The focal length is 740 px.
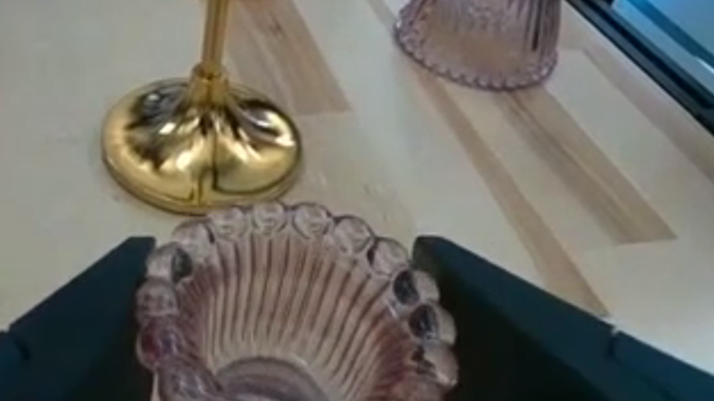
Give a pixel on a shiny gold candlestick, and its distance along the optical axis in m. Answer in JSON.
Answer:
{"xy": [206, 142], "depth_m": 0.234}

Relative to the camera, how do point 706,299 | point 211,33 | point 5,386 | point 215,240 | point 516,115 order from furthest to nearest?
1. point 516,115
2. point 706,299
3. point 211,33
4. point 215,240
5. point 5,386

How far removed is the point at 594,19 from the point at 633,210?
0.14 m

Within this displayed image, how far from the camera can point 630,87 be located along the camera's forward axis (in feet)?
1.12

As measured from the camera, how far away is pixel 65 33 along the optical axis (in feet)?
0.94

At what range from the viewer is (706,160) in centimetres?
31.0

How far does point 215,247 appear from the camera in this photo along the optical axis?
0.322ft

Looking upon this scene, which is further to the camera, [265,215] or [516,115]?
[516,115]

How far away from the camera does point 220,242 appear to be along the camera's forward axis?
99 mm

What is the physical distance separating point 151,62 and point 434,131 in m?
0.11

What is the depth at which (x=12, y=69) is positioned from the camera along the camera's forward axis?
26.2cm

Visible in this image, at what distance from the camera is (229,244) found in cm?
9.9

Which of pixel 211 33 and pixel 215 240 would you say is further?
pixel 211 33

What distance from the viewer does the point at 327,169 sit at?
0.848ft

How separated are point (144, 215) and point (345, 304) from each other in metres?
0.14

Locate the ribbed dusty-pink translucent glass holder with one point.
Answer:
(281,329)

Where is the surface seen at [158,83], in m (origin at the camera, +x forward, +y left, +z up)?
(0.271, 0.075, 0.044)

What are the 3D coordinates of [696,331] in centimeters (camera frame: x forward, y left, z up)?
(24.1, -9.8, -3.8)

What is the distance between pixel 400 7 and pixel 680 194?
0.480 ft
